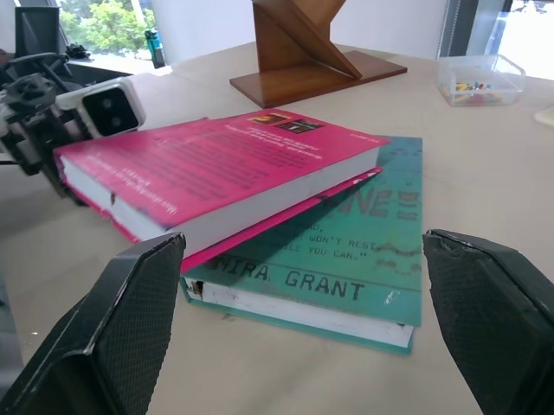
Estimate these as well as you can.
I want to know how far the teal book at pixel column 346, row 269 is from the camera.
9.2 inches
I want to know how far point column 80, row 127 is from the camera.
11.9 inches
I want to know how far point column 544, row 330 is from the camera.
2.2 inches
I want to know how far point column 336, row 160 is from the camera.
10.3 inches
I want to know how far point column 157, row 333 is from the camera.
3.1 inches
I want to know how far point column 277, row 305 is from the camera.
8.9 inches
